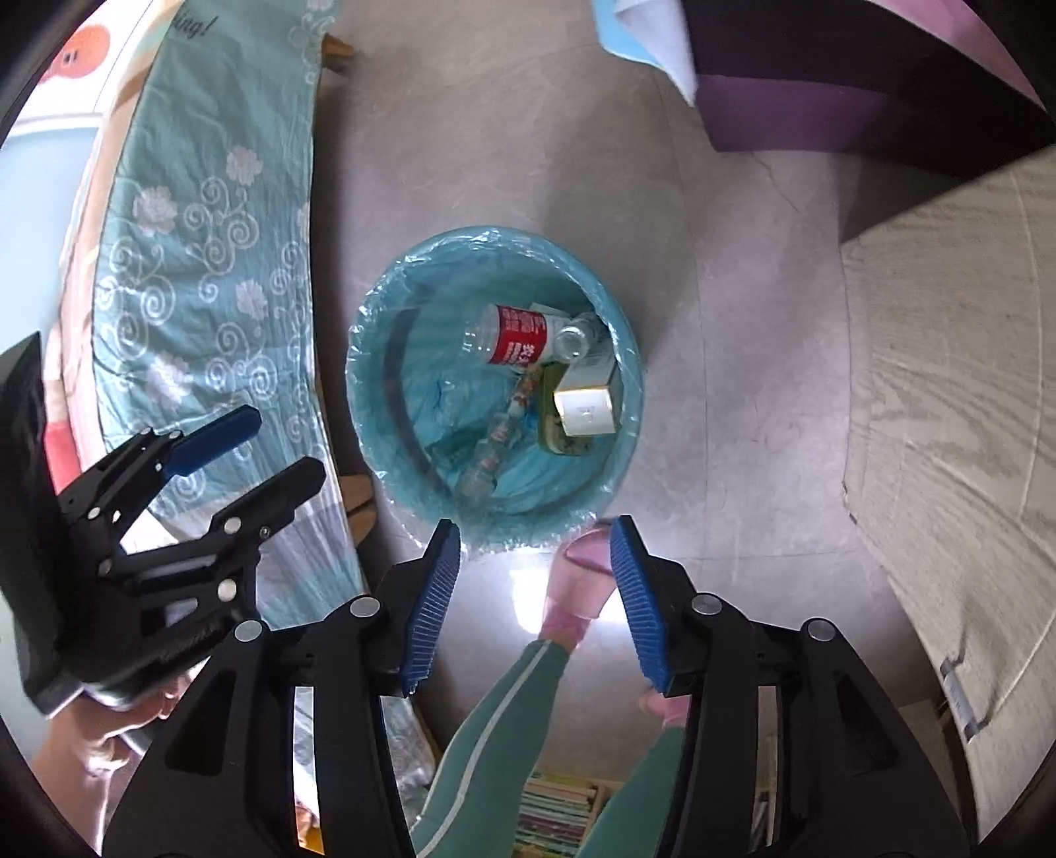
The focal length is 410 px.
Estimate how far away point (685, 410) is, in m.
0.486
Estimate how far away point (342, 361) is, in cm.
65.7
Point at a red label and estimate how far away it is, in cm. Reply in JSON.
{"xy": [522, 329], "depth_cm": 38.2}
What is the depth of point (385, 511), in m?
0.709
